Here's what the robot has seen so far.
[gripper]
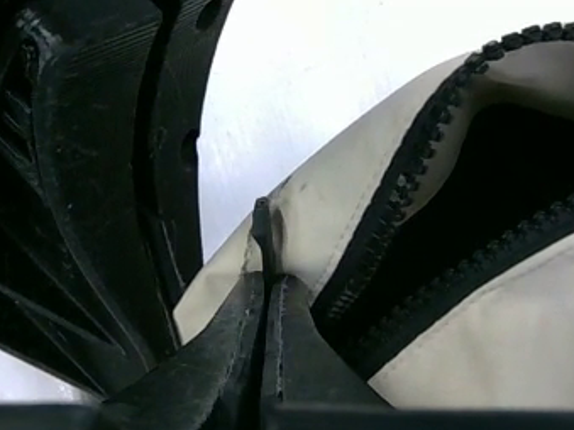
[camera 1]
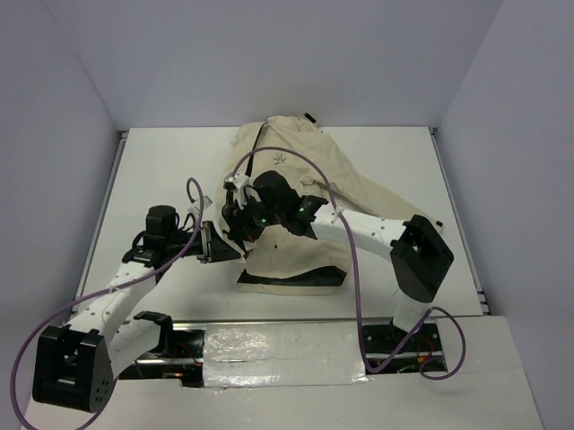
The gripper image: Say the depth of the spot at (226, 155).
~33.2 centimetres.
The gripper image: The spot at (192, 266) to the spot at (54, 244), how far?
~3.1 centimetres.
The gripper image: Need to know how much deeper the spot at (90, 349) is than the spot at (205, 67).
~2.7 centimetres.
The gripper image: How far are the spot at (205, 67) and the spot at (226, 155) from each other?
~19.3 centimetres.
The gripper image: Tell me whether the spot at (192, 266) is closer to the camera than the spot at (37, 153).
No.
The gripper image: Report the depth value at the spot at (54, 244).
~14.9 centimetres.
